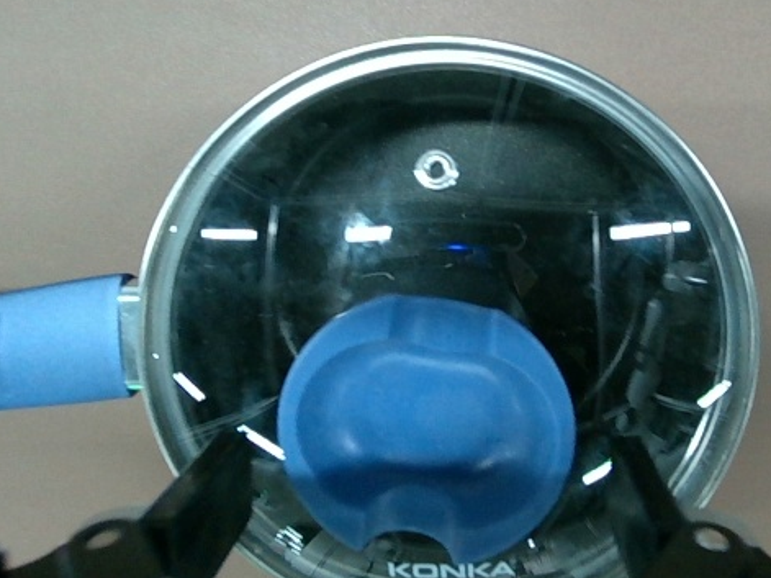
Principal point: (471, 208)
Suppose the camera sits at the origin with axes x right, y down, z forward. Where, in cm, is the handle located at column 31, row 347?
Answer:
-13.4, 4.2, 19.1
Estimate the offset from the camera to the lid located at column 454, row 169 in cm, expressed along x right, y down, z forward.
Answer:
-0.5, -1.0, 16.9
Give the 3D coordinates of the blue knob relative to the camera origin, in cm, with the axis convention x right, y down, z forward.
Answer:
-0.9, 4.4, 13.1
